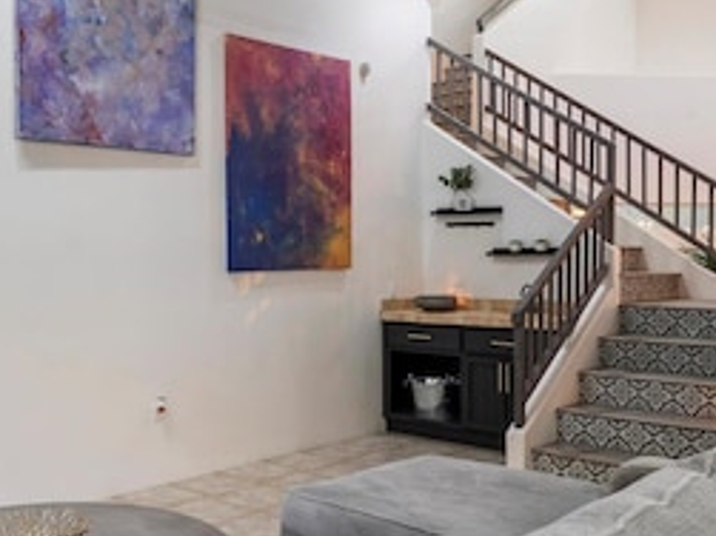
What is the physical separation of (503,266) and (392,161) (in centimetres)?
114

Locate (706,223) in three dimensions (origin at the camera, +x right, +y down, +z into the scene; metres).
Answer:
(3.11, -0.41, 8.40)

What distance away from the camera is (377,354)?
21.5ft

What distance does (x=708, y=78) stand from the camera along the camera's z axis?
8.59m

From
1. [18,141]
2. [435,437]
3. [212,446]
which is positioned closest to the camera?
[18,141]

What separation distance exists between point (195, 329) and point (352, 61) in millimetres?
2365

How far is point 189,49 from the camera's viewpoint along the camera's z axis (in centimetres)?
502

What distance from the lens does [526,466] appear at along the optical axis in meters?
4.90

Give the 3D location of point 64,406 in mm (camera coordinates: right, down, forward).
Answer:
(-1547, 725, 4408)

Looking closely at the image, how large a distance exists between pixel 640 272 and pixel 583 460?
6.51 ft

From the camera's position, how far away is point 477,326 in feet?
19.7

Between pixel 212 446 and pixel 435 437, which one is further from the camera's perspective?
pixel 435 437

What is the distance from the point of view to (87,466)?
4526mm

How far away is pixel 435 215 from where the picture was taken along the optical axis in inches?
271

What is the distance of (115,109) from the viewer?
180 inches

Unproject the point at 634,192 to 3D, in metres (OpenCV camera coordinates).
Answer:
(2.50, -0.70, 8.42)

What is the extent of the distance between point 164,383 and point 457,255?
2.72m

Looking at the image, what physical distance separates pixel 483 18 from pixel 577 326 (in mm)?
4075

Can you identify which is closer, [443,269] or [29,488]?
[29,488]

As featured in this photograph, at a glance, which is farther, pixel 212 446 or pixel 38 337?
pixel 212 446

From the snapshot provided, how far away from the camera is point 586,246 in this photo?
5607mm

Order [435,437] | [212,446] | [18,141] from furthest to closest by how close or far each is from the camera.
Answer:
[435,437]
[212,446]
[18,141]

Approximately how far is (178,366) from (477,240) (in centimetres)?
266
